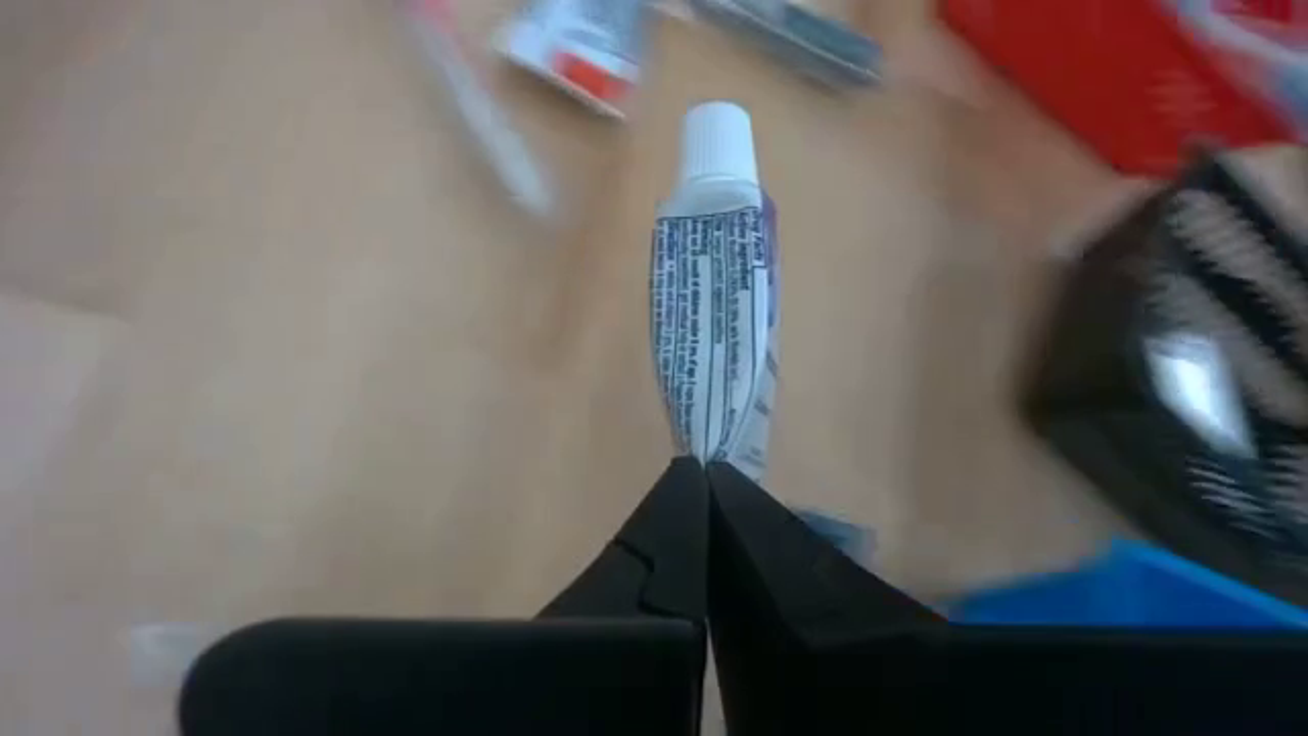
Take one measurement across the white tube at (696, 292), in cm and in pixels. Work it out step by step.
Actual size: about 2.3 cm
Edge pixels: (650, 292), (779, 292)
Size in the image = 779 - 650 = 129 px
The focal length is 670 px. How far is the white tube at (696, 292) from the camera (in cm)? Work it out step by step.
Distance = focal length * actual size / size in the image = 670 * 2.3 / 129 = 11.9 cm
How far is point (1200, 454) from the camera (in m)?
0.196
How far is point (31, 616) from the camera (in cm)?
11.7
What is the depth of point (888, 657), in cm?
4.2
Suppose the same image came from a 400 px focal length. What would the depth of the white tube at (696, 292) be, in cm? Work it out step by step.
Distance = focal length * actual size / size in the image = 400 * 2.3 / 129 = 7.1 cm
